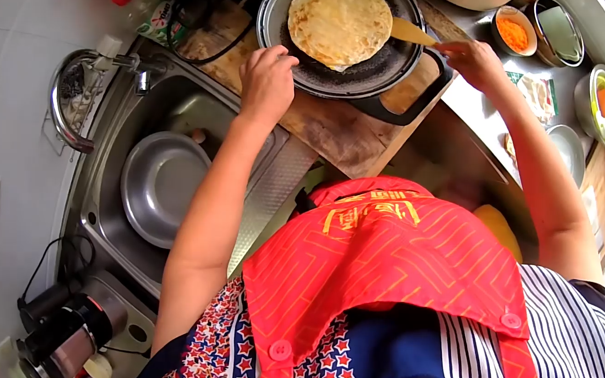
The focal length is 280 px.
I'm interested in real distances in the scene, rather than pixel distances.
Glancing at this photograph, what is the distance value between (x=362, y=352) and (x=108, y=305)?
0.717 meters

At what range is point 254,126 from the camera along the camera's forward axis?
1.215 ft

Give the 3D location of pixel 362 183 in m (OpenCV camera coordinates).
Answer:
(0.098, -0.010, 0.455)

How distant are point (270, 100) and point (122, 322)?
2.361ft

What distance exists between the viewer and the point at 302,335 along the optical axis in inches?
7.01

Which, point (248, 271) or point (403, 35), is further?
point (403, 35)

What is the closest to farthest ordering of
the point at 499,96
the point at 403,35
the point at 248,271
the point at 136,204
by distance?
the point at 248,271 → the point at 499,96 → the point at 403,35 → the point at 136,204

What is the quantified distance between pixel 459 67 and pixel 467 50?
0.033m

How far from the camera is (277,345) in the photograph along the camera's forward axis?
174mm

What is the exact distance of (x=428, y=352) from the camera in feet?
0.457

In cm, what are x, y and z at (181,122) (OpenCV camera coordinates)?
(-36.2, -20.5, 78.0)

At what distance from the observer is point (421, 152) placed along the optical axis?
132.8 centimetres

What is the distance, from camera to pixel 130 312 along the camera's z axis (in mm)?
615

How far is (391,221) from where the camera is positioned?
8.51 inches

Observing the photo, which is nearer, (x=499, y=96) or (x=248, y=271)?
(x=248, y=271)

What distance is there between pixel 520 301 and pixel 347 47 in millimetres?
469

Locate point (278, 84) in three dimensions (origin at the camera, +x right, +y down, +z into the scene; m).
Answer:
(-0.034, -0.146, 0.375)

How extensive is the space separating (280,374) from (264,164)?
1.511 ft

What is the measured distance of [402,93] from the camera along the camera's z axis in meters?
0.524

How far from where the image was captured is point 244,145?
367 millimetres

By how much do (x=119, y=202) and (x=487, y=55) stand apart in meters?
0.974

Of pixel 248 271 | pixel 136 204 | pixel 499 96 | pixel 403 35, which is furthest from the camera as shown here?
pixel 136 204
